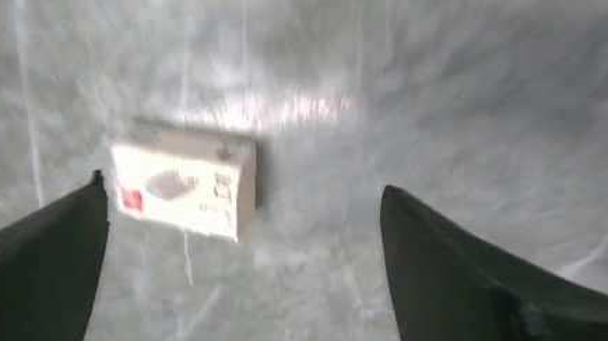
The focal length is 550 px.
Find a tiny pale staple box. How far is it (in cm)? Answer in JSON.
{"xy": [187, 179], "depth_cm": 20.4}
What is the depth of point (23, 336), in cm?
9.6
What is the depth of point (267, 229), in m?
0.221
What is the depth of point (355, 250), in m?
0.211
